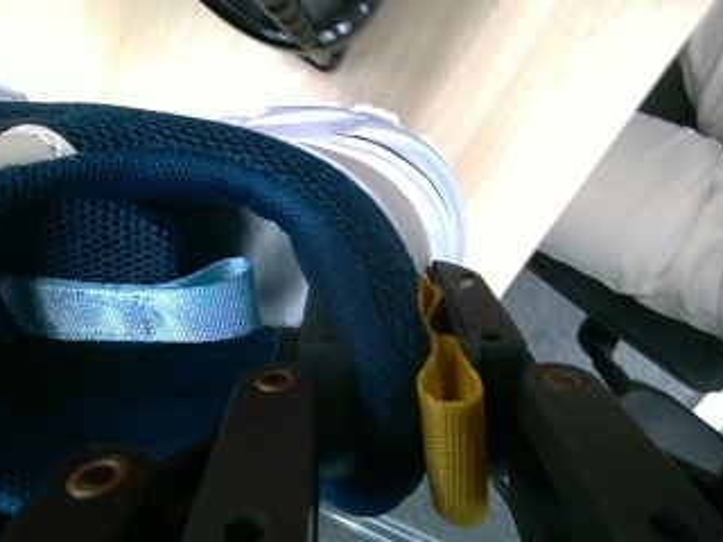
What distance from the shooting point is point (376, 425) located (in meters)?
0.080

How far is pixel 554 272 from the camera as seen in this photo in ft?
2.167

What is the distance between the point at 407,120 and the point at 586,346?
51.0 cm

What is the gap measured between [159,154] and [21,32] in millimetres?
464

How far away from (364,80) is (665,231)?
0.349 meters

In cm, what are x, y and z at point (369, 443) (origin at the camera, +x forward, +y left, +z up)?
(8.1, -0.1, -2.9)

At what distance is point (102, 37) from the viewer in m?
0.416

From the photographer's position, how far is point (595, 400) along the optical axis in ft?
0.226

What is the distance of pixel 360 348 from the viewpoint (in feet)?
0.267

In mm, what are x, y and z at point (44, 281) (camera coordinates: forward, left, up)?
(94, 63, -2)

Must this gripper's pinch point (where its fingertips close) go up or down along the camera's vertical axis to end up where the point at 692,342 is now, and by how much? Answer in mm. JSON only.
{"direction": "down", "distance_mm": 90}

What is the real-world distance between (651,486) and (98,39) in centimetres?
50.0

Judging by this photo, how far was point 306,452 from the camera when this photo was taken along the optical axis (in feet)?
0.192

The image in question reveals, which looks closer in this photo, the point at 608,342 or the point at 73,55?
the point at 73,55

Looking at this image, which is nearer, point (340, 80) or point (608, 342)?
point (340, 80)

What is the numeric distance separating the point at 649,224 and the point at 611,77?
0.178 meters

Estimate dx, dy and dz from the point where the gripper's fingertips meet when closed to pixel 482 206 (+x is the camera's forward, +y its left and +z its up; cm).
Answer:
(34.0, -10.5, 6.7)

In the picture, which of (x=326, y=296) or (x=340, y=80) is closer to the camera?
(x=326, y=296)

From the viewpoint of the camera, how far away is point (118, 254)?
9.3cm

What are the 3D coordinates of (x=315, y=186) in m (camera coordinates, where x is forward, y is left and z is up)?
(0.088, 0.008, 0.015)

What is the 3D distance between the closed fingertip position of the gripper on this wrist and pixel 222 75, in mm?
381

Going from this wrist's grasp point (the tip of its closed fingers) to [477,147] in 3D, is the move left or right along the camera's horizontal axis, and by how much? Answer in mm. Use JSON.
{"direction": "right", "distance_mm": 97}

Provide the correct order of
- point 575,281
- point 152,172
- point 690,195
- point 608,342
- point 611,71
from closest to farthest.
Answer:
1. point 152,172
2. point 611,71
3. point 690,195
4. point 575,281
5. point 608,342

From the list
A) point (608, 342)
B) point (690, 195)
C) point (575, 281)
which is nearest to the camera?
point (690, 195)

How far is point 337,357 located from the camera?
83 millimetres

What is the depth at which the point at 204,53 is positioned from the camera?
420 millimetres

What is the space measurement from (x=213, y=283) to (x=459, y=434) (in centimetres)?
5.8
